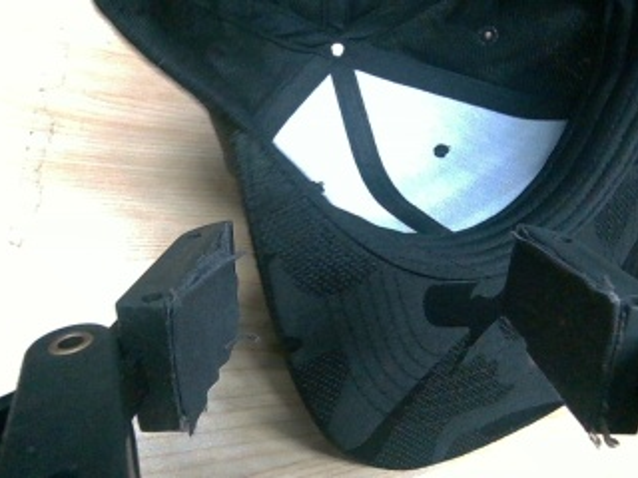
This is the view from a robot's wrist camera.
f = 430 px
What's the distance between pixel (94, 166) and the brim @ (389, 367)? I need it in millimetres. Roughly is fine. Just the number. 155
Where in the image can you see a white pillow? no white pillow in view
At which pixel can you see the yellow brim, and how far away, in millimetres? no yellow brim visible
